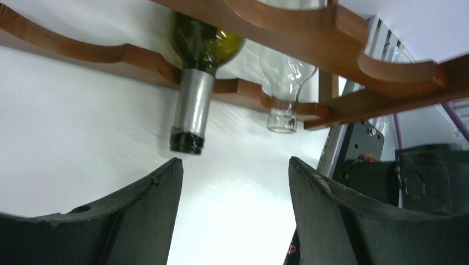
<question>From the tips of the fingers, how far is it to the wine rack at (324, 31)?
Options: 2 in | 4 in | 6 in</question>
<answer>4 in</answer>
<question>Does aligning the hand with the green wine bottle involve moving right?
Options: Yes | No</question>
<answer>No</answer>
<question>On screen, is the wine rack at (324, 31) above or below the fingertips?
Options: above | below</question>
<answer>above</answer>
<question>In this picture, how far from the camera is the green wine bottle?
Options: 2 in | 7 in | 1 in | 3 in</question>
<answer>7 in</answer>
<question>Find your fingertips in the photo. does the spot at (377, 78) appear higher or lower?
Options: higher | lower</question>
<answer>higher</answer>
